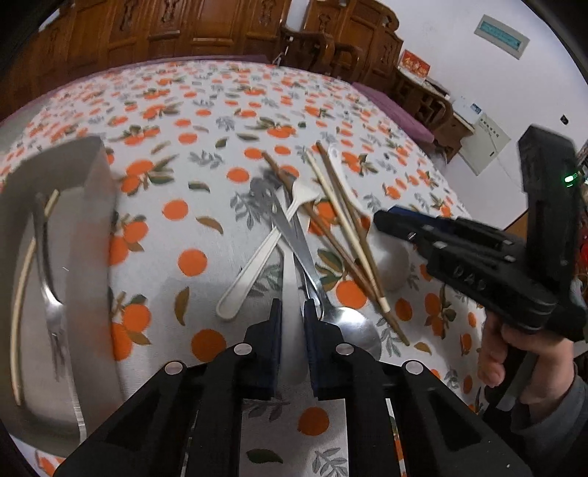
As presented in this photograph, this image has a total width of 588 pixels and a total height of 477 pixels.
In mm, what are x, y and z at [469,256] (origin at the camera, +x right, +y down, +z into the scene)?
(93, 4, 93)

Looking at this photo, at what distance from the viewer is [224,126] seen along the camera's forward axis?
0.23 metres

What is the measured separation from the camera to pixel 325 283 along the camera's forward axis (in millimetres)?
167

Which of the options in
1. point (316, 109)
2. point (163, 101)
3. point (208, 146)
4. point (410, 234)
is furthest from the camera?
point (316, 109)

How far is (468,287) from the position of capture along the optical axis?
8.8cm

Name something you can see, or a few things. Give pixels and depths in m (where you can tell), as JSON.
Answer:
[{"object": "metal spoon", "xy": [349, 327], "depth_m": 0.153}, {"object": "metal fork", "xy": [53, 309]}, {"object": "white utensil handle", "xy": [292, 279], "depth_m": 0.157}, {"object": "white fork", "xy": [257, 264], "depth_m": 0.156}, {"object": "metal tray", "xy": [88, 257]}]

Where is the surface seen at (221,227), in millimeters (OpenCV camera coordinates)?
(-55, -17, 164)

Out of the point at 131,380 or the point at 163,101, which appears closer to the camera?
the point at 131,380

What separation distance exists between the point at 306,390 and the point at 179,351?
82 mm

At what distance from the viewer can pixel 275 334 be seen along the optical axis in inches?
3.48

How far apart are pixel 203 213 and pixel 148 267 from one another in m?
0.06

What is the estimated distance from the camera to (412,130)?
840 mm

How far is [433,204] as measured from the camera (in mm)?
295

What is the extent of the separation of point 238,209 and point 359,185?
14.5 centimetres

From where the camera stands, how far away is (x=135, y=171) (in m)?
0.16

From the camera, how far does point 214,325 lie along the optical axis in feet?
0.42

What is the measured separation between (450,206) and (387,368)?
1.200ft

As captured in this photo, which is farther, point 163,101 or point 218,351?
point 163,101
